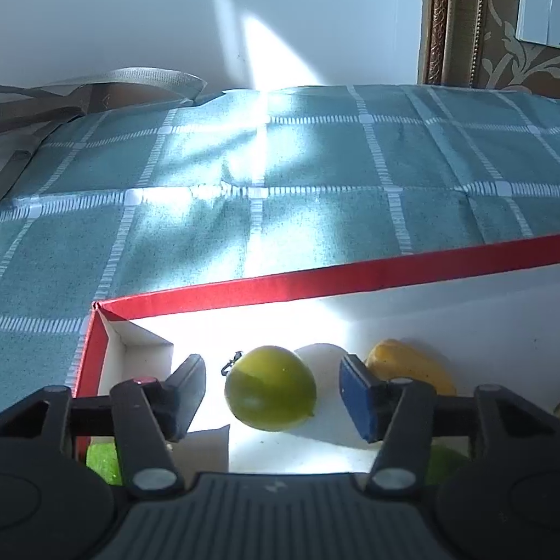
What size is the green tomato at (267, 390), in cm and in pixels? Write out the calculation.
Actual size ≈ 3.4 cm
Endpoints: (230, 409), (308, 370)
Apparent size = √((308 − 230)² + (409 − 370)²) = 87 px
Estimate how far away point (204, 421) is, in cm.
16.6
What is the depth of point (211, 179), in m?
0.287
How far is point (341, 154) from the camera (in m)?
0.304
